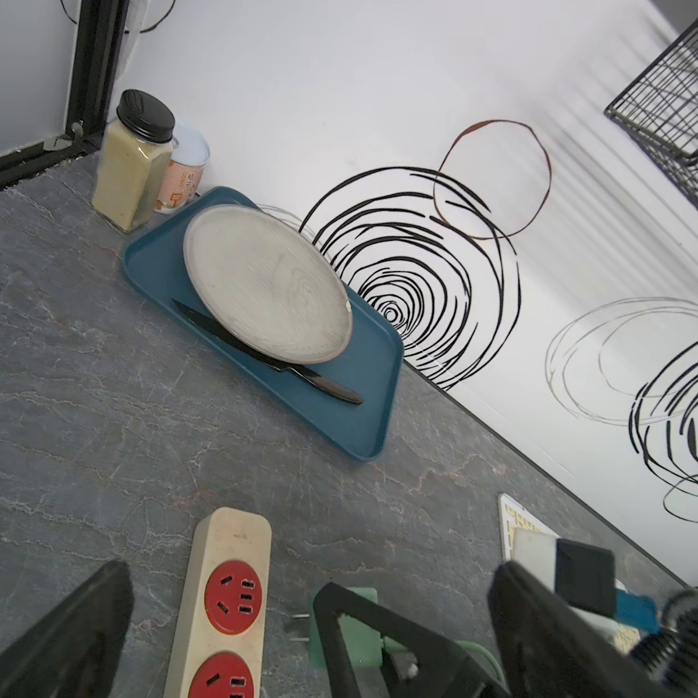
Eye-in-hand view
left/right distance from the fingertips to the plate near (268,287)
Answer in cm. Positive means left.
5.0
In this picture, the jar near (136,149) is left of the gripper or right?
left
How far am I from the tray near (365,369), measured at the fingertips in cm?
37.6
Fingertips to the knife near (198,318): how far in cm?
29.7
